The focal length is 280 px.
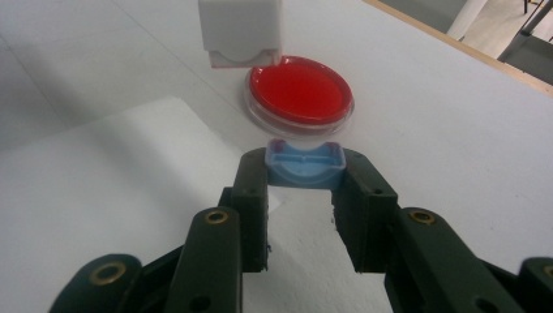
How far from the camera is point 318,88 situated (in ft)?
0.679

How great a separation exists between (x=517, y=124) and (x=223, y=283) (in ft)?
1.025

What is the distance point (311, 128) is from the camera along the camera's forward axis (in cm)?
18.1

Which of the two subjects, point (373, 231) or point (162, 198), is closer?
point (373, 231)

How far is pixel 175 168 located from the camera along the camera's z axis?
0.154 meters

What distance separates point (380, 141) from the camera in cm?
20.2

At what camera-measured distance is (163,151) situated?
0.524ft

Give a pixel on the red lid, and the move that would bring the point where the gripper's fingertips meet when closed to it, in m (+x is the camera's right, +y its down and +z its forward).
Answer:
(300, 90), offset (0.009, -0.055, 0.088)

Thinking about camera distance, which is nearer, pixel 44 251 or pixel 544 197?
pixel 44 251

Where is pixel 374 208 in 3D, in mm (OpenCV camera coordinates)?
(25, 13, 71)

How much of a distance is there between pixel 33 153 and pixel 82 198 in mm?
40

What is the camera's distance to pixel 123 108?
0.576 feet

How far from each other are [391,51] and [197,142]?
0.242 metres

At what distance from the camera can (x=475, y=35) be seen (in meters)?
2.127

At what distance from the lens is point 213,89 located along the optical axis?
20.5cm

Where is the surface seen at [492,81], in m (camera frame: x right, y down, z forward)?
(0.236, -0.082, 0.305)

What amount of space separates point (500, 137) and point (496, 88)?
93 millimetres

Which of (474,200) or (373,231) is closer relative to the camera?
(373,231)
